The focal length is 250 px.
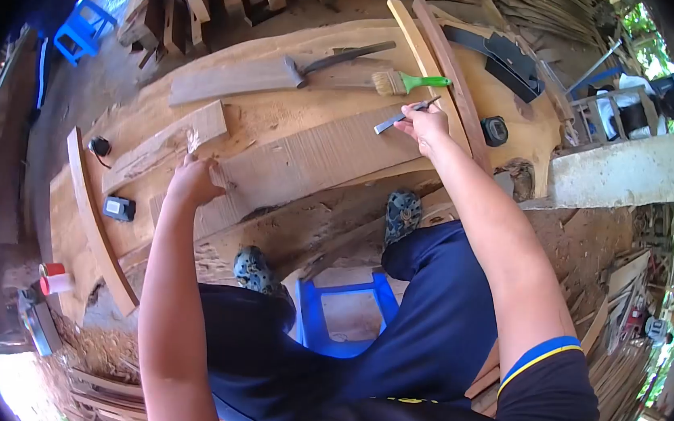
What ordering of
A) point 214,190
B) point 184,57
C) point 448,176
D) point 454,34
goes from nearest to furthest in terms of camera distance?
1. point 448,176
2. point 214,190
3. point 454,34
4. point 184,57

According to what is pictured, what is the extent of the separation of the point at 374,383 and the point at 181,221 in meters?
0.370

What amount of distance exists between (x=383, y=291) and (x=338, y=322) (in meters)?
0.274

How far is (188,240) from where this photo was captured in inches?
11.31

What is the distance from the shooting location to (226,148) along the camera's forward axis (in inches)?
18.56

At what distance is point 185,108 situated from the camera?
0.463 m

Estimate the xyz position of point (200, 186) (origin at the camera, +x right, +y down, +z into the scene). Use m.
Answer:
(-0.210, -0.039, 0.342)

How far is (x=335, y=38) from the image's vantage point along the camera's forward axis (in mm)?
512

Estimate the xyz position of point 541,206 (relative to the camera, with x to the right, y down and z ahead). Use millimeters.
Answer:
(698, -23, 637)

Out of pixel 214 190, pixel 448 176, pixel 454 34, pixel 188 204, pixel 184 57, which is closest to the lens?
pixel 188 204

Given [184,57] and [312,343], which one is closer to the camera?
[312,343]

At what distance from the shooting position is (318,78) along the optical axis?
495 mm

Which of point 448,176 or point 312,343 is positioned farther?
point 312,343

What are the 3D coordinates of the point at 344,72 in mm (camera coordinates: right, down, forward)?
(17, -311, 498)

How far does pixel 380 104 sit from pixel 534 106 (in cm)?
57.6

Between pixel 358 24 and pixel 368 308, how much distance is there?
101.2 cm

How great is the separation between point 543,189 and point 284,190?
715 mm

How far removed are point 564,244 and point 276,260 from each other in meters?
1.894

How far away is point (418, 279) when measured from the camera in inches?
16.01

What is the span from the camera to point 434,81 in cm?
49.7

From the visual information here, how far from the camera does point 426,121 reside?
39.8 centimetres

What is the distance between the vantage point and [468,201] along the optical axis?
30.5 centimetres
